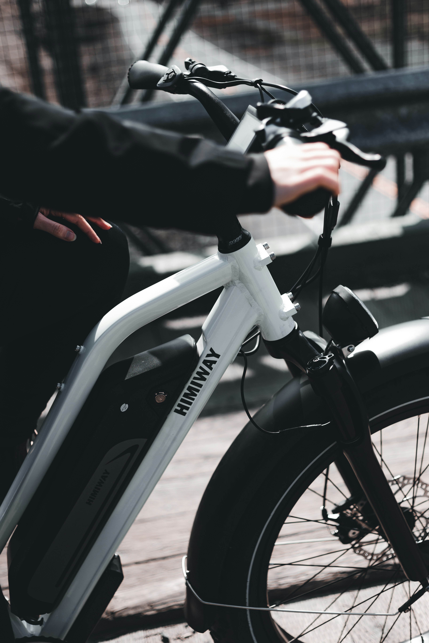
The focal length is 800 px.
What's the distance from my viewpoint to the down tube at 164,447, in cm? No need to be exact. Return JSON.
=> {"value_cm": 114}
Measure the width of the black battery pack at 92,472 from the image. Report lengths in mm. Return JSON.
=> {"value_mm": 108}
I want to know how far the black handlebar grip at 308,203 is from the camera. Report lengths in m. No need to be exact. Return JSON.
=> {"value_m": 0.91}
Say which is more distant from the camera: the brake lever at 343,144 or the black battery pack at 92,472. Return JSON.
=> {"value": "black battery pack"}
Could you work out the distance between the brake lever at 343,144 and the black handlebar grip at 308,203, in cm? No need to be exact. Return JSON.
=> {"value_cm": 8}
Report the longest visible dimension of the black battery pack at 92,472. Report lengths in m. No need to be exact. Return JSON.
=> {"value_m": 0.46}
